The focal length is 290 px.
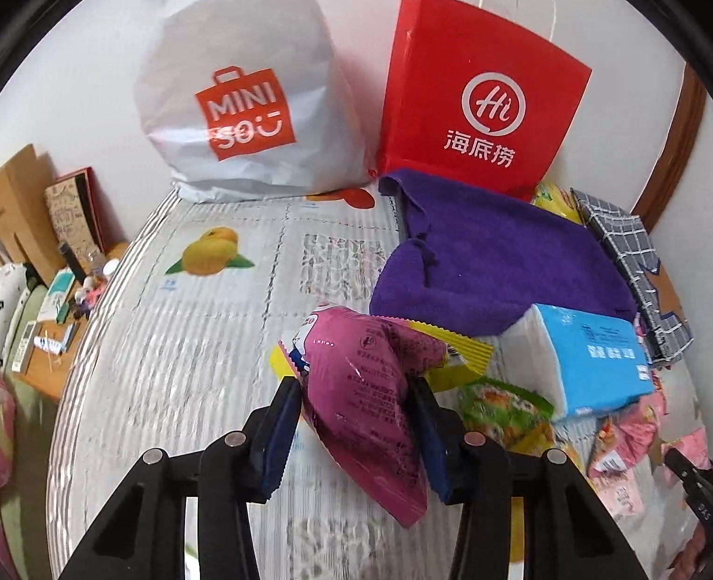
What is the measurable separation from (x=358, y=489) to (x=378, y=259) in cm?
19.7

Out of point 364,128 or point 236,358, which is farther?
point 364,128

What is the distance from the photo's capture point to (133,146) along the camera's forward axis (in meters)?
0.358

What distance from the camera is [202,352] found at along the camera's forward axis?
183 millimetres

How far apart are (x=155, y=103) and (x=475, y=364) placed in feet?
1.187

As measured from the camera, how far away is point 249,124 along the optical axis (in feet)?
0.783

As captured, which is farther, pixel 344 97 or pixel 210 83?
pixel 344 97

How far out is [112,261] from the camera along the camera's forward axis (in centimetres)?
35.7

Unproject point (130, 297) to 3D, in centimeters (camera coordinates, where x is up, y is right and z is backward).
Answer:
(-0.2, -20.6, -20.3)

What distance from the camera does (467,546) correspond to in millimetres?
37

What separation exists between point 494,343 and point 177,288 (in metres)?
0.277

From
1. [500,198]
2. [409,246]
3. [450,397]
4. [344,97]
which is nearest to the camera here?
[450,397]

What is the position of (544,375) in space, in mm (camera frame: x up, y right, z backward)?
(-56, 129, -160)

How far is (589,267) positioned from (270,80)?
462 millimetres

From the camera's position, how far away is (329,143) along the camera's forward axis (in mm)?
277

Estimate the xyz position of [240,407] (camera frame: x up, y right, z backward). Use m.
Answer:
(-0.075, -0.075, -0.163)

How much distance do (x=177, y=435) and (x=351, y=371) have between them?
139mm

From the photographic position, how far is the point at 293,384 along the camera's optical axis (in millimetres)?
103

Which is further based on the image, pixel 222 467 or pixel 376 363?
pixel 376 363

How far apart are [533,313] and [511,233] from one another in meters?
0.198

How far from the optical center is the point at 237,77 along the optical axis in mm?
195

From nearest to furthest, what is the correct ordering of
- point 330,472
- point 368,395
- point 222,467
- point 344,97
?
1. point 222,467
2. point 368,395
3. point 330,472
4. point 344,97

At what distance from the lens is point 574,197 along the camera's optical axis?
1.305 ft
